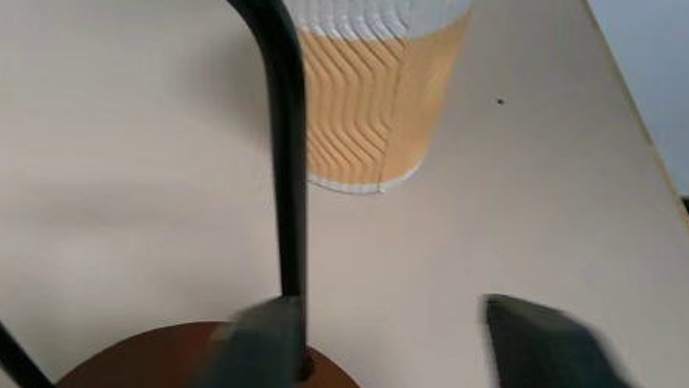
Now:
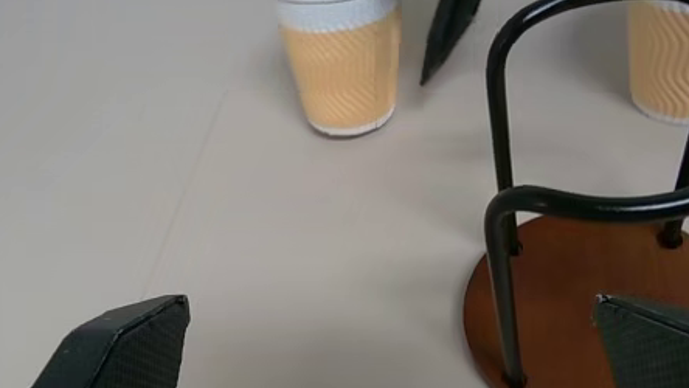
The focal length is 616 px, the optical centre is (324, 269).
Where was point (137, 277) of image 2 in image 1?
out of view
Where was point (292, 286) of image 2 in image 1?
out of view
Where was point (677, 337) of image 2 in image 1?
on the gripper
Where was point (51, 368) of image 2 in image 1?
on the gripper
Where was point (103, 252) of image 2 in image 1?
out of view
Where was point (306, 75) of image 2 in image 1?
out of view
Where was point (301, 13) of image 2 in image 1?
out of view
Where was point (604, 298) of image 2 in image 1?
on the gripper
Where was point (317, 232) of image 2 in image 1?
out of view
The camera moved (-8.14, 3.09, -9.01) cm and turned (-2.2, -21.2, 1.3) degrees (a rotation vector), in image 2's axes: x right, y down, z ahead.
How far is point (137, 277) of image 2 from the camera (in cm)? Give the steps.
Same point in image 1: out of view, so can't triangulate
Depth ≈ 34.3 cm
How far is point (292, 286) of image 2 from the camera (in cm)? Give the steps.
Same point in image 1: out of view, so can't triangulate
Depth ≈ 30.6 cm
